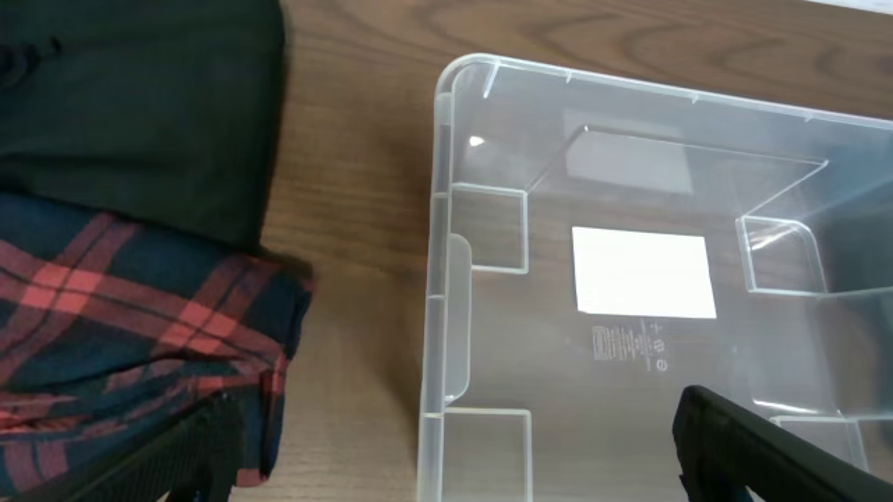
Going by the picture, should the black garment at 141,78 be shifted right or left to make it less off-centre? right
Which side should I shove the black garment at 141,78 from, left or right, so it slides out of the frame across the closer side edge? right
